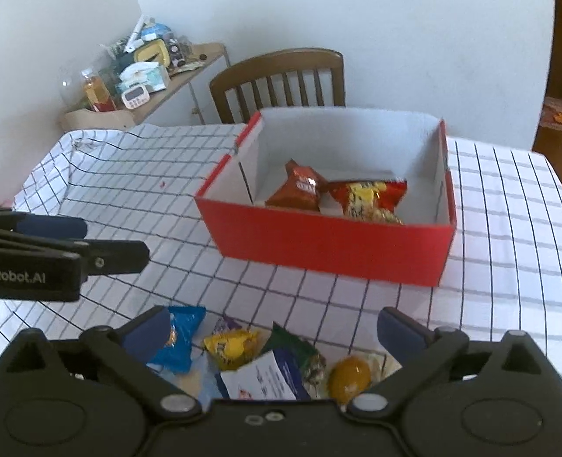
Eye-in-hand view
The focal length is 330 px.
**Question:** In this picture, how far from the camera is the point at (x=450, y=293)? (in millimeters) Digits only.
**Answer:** 334

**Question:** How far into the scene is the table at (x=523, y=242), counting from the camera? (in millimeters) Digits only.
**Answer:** 354

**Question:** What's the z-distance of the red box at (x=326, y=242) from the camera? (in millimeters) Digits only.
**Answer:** 336

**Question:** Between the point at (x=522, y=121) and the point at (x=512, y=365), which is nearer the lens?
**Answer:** point at (x=512, y=365)

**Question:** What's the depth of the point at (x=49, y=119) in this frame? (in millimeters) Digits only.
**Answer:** 804

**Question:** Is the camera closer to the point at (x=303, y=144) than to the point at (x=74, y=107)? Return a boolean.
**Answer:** true

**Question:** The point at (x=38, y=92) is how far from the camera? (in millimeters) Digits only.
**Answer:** 742

